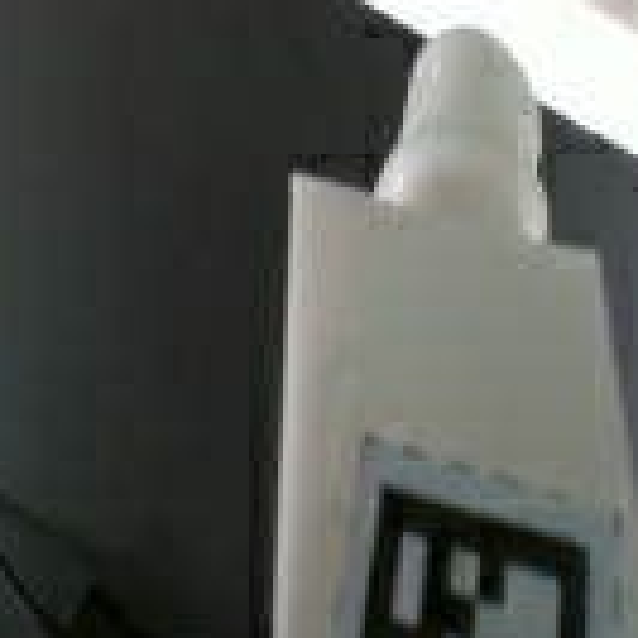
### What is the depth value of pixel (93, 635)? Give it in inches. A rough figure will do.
Its depth is about 16 in.

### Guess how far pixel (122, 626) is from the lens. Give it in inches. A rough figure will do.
It's 16 in away.

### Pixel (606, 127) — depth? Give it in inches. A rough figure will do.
Around 8 in.

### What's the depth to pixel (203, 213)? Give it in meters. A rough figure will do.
I'd say 0.29 m.

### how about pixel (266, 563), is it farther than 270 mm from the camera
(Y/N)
Y

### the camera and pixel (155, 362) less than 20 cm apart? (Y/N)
N

